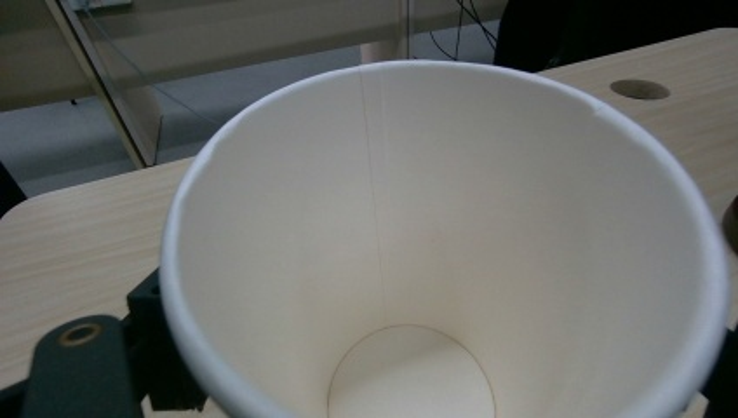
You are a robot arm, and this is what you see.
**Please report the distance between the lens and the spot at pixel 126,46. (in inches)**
49.3in

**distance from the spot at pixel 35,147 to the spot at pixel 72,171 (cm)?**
38.7cm

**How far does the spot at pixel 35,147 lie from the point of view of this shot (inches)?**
71.3in

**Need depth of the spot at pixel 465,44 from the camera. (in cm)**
177.1cm

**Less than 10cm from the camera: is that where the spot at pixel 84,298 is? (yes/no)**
no

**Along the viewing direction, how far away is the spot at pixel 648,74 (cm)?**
38.8cm

